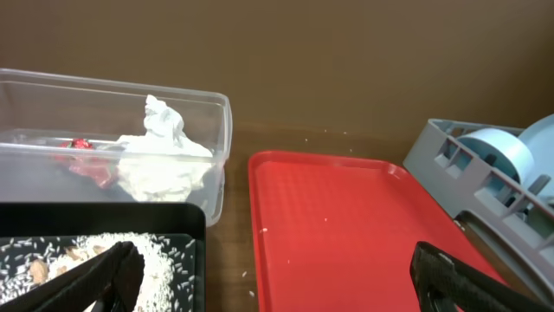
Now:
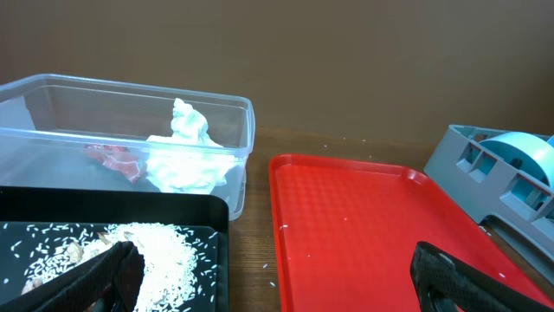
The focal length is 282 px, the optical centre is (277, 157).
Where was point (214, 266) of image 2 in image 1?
[191, 277]
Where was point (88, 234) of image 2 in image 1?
[54, 249]
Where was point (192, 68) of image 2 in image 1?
[166, 59]
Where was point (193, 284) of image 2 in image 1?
[169, 299]
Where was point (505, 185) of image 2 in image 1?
[479, 182]
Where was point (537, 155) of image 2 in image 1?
[510, 152]
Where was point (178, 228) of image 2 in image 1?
[153, 237]
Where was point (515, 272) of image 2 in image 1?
[486, 266]
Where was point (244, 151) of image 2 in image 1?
[221, 156]
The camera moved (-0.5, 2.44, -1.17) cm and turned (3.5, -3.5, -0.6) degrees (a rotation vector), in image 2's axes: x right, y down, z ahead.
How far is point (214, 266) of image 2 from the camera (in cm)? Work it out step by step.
Same point in image 1: (191, 277)
Lens distortion: small
Corrected for the turn = (191, 277) rotated by (-3.5, 3.5, 0.6) degrees = (206, 295)
Shift in y = 295 - 266 = 29 px
Pixels from centre = 295 - 157 = 138 px
Depth = (focal length * move down - pixels from centre * move ahead) / shift = (282 * 2.44 - 138 * (-1.17)) / 29 = (688.08 - (-161.46)) / 29 = 849.54 / 29 = 29.3 cm
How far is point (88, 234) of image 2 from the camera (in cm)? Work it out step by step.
Same point in image 1: (54, 249)
Lens distortion: small
Corrected for the turn = (54, 249) rotated by (-3.5, 3.5, 0.6) degrees = (75, 262)
Shift in y = 262 - 234 = 28 px
Pixels from centre = 262 - 157 = 105 px
Depth = (focal length * move down - pixels from centre * move ahead) / shift = (282 * 2.44 - 105 * (-1.17)) / 28 = (688.08 - (-122.85)) / 28 = 810.93 / 28 = 29.0 cm
